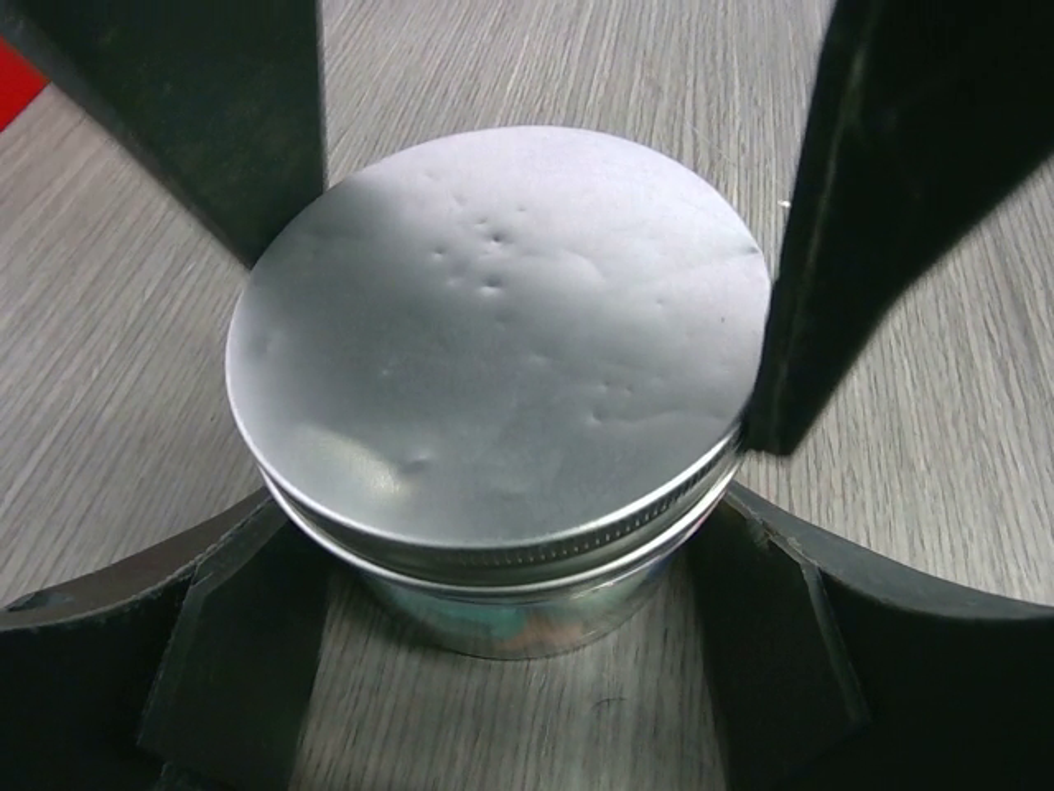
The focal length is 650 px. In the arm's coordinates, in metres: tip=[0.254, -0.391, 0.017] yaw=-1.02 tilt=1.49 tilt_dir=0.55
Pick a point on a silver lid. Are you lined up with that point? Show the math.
Silver lid: pixel (496, 345)
Going straight down, the gripper lands at: (514, 478)
Error right in the picture ≈ 0.001 m
Error up in the picture ≈ -0.012 m, ignoring height (the point only appears above the landing spot because of the viewpoint)
Picture right, in the arm's axes = (cos(yaw), sin(yaw)) = (cos(-1.02), sin(-1.02)) = (0.523, -0.852)
Picture up, in the arm's axes = (-sin(yaw), cos(yaw)) = (0.852, 0.523)
Move = error right × picture right + error up × picture up = 0.001 × (0.523, -0.852) + (-0.012) × (0.852, 0.523) = (-0.010, -0.007) m
New position = tip + move = (0.254, -0.391) + (-0.010, -0.007) = (0.244, -0.398) m
Length of the move = √((-0.010)² + (-0.007)²) = 0.012 m
Lined up (within 0.02 m)? 0.012 < 0.02, so yes
